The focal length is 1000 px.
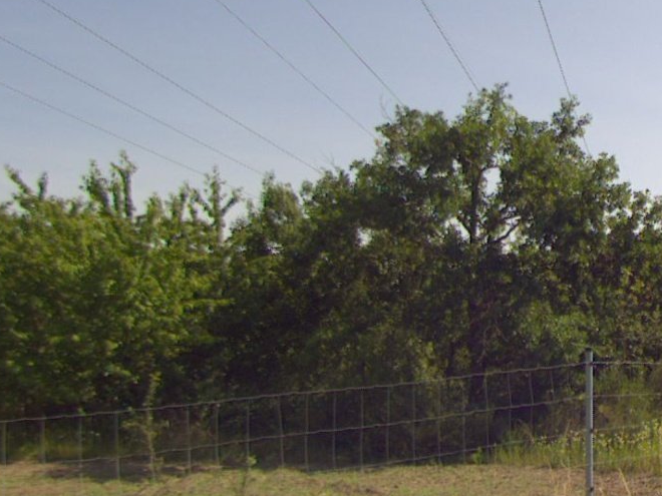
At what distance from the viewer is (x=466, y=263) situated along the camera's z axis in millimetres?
20297

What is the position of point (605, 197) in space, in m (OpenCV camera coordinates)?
(5.52, -1.03, 19.74)

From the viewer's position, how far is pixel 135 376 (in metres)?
21.4

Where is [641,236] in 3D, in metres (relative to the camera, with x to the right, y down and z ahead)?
(7.19, -0.31, 22.52)

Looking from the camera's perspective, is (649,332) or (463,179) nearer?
(649,332)

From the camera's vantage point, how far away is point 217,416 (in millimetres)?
22570

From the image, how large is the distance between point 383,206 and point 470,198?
2.98 meters

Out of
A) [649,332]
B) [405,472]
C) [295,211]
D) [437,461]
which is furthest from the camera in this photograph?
[295,211]

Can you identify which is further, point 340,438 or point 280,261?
point 280,261

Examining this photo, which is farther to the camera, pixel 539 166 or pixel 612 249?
pixel 612 249

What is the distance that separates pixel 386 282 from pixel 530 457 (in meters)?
6.94

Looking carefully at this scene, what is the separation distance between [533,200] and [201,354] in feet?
28.6

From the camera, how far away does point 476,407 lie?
66.5 feet

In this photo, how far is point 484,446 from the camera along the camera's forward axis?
63.1ft

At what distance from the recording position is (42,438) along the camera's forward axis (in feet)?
73.0

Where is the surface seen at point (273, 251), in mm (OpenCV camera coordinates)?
(-1336, 84, 26288)

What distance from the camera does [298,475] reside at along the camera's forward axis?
17090mm

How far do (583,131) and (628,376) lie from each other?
5.50 metres

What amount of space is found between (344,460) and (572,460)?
14.3 ft

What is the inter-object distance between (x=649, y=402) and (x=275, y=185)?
10.8 metres

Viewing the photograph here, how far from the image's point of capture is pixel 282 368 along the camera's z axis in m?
24.1

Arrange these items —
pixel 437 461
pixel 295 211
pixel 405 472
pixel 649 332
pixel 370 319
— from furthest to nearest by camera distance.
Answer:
pixel 295 211 > pixel 370 319 > pixel 649 332 > pixel 437 461 > pixel 405 472

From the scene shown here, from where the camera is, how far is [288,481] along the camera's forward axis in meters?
16.4
